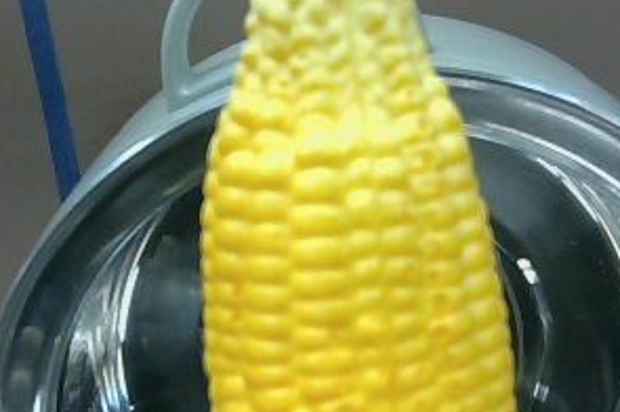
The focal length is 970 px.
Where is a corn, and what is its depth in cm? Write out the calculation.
Pixel: (356, 314)
Endpoints: (205, 307), (501, 294)
Span in the image = √((501 − 205)² + (307 − 294)²) = 296 px
Physical span ≈ 4.0 cm
Distance = focal length × physical span / span in the image = 970 × 4.0 / 296 = 13.1 cm
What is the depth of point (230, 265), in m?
0.13
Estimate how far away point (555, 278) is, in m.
0.35
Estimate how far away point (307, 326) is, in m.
0.12
